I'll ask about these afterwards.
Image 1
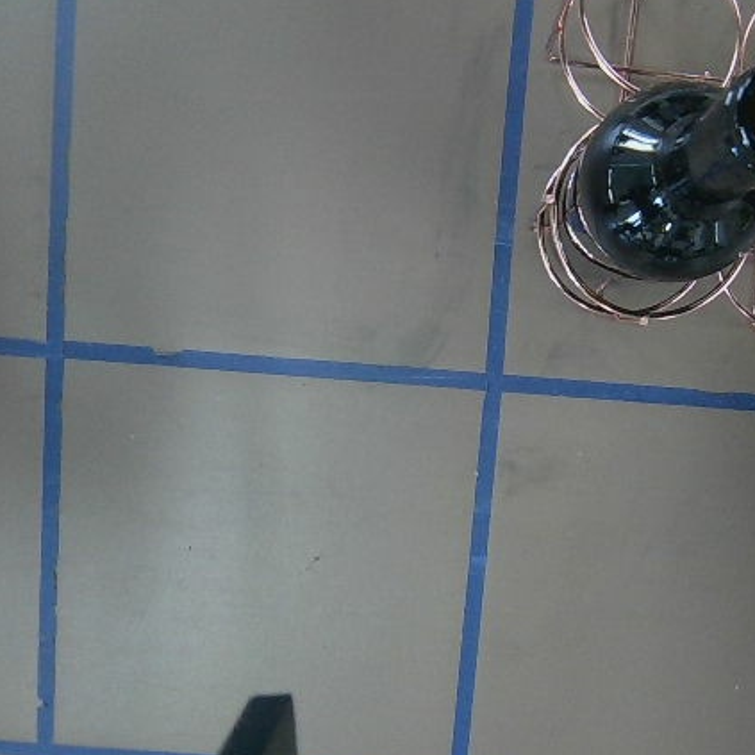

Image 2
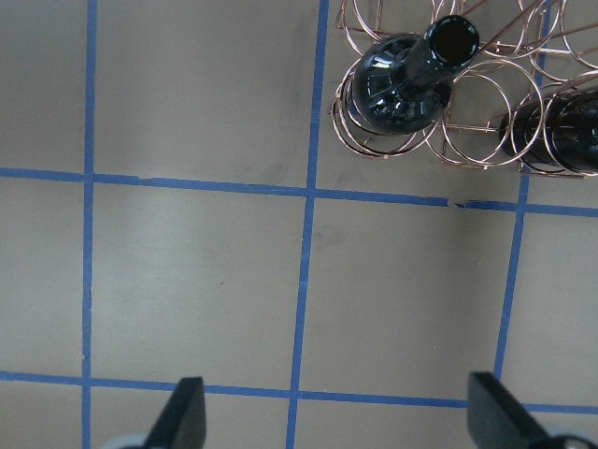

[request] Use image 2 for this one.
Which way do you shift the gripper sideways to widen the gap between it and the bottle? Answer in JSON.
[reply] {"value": "left"}
